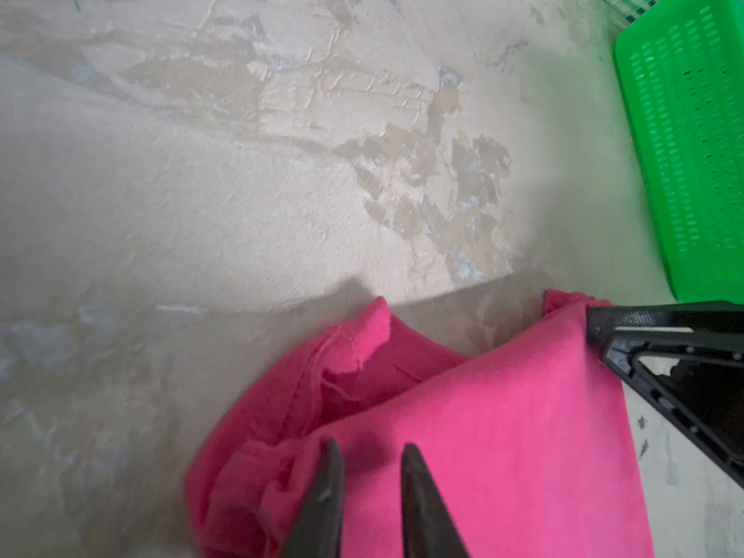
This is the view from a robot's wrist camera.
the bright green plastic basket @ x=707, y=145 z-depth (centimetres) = 34.0
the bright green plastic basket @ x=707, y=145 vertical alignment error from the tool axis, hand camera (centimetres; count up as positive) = 2.7
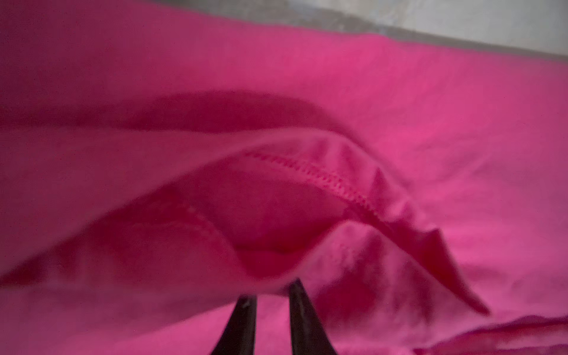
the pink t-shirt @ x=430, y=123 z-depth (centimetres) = 9.1
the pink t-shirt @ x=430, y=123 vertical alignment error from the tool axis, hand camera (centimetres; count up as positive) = 6.6
